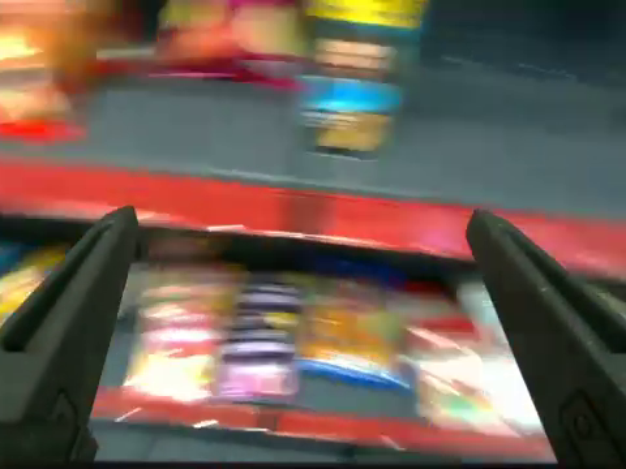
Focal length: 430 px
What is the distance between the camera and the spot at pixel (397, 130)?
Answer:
It's about 43 centimetres away.
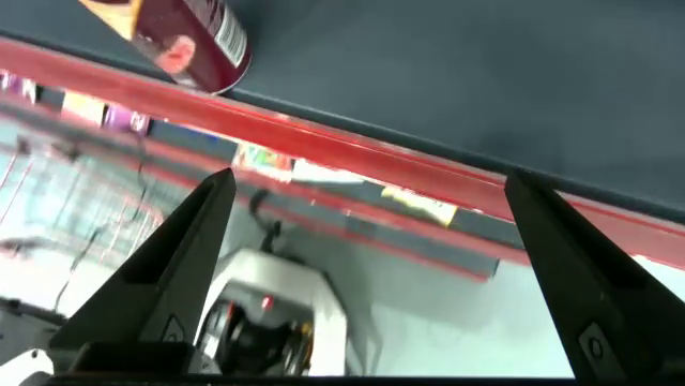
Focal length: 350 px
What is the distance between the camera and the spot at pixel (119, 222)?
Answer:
It's about 134 centimetres away.
